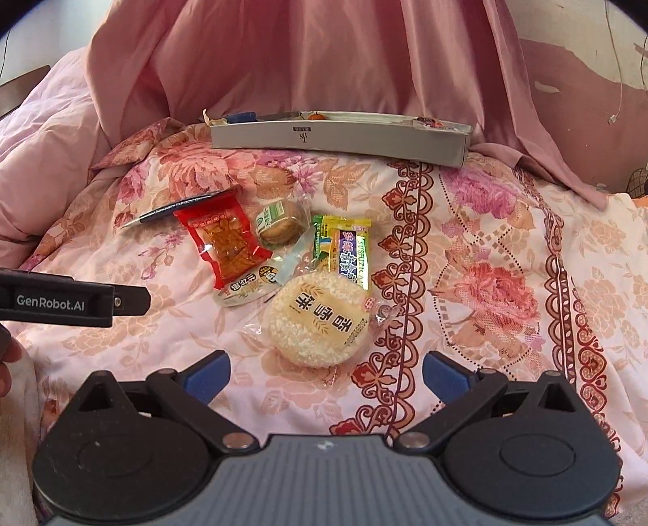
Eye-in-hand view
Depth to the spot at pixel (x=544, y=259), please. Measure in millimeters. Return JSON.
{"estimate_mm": 237}

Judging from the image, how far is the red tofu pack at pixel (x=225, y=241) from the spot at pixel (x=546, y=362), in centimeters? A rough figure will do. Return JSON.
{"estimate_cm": 33}

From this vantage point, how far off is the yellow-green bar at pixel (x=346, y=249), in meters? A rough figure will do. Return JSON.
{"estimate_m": 0.27}

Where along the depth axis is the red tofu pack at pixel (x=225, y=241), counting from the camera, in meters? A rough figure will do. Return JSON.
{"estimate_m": 0.30}

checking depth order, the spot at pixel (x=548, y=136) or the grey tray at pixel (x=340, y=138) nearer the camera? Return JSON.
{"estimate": "grey tray at pixel (x=340, y=138)"}

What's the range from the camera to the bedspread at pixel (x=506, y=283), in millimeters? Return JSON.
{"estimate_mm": 251}

